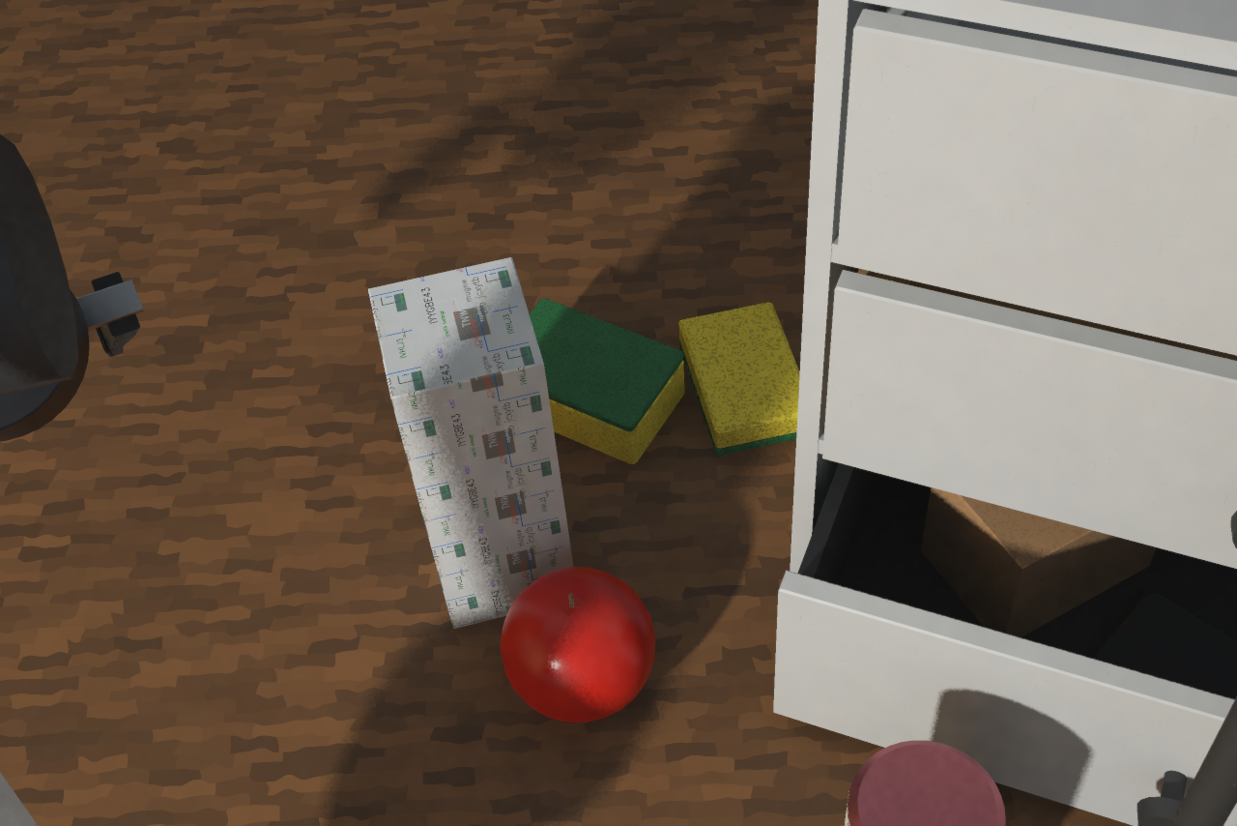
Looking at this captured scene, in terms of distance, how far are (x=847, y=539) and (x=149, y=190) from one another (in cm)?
58.0

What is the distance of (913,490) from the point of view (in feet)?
2.915

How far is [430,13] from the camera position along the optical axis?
1219 millimetres

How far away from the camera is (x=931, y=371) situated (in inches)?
26.28

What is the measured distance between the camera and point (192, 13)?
1.238 meters

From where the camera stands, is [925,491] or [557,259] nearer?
[925,491]

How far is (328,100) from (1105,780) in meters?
0.739

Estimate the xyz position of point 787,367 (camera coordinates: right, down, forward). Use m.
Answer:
(0.102, -0.028, 0.939)

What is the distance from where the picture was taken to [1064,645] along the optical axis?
0.820 metres

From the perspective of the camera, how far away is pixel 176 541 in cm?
91.4

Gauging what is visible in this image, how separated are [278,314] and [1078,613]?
21.14 inches

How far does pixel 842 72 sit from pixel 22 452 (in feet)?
2.012

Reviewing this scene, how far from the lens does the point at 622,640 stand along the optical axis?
780 millimetres

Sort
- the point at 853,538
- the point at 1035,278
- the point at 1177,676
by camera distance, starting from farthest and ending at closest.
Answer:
the point at 853,538
the point at 1177,676
the point at 1035,278

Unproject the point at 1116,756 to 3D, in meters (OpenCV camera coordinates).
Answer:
(0.230, 0.158, 0.715)

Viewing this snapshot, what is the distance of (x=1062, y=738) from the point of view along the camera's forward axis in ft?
2.365

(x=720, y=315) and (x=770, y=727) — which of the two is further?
(x=720, y=315)
